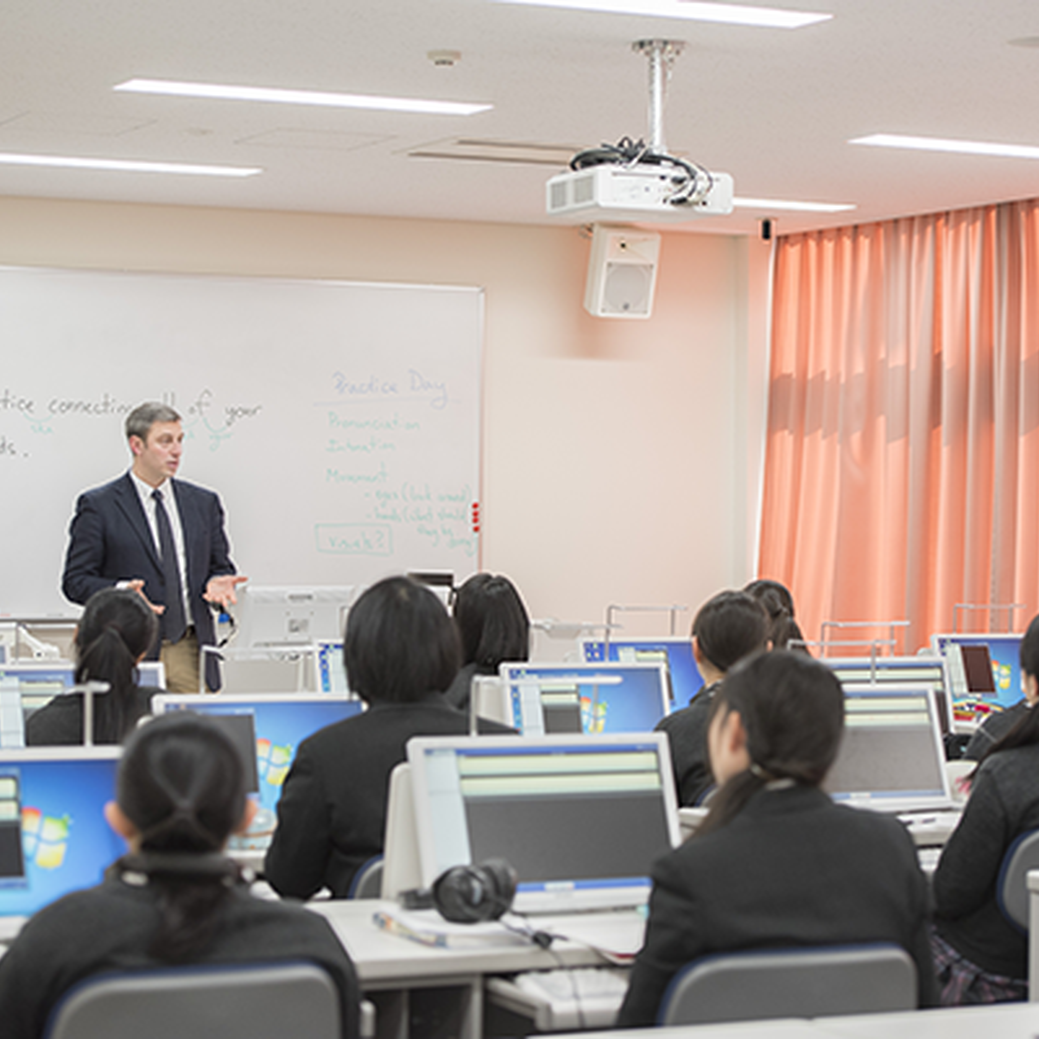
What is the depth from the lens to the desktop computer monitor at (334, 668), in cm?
560.9
